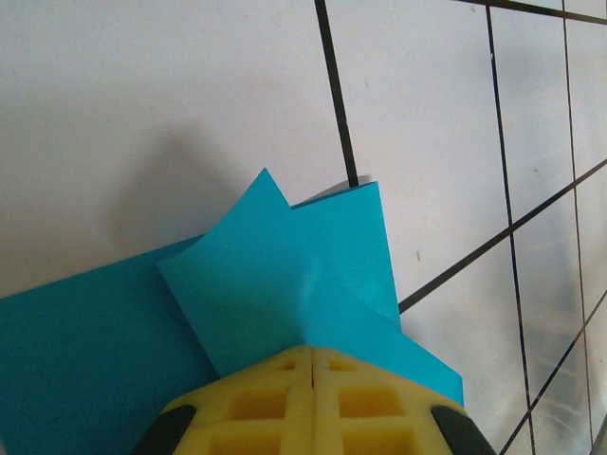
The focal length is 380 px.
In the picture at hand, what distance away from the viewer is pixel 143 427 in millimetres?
71

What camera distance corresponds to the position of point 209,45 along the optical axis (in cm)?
7.8

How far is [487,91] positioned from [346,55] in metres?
0.086

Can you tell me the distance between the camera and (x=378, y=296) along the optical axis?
110 mm

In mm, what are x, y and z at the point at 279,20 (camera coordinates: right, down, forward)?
(-5, -50, 90)

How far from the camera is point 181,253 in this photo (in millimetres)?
73

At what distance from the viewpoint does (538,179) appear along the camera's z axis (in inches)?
7.74

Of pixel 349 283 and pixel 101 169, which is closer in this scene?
pixel 101 169

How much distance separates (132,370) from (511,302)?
0.565 ft

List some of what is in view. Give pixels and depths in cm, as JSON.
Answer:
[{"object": "paper", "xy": [285, 275], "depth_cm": 8.5}]

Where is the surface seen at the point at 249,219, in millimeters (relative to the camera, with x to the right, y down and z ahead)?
(-11, -2, 80)

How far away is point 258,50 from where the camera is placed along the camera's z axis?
0.086m

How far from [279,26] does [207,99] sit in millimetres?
28

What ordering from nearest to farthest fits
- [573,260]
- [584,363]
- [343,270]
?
[343,270]
[573,260]
[584,363]

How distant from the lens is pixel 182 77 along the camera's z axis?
0.075 meters

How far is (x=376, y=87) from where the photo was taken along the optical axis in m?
0.112

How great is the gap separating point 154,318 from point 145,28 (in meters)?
0.055

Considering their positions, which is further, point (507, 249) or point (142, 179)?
point (507, 249)
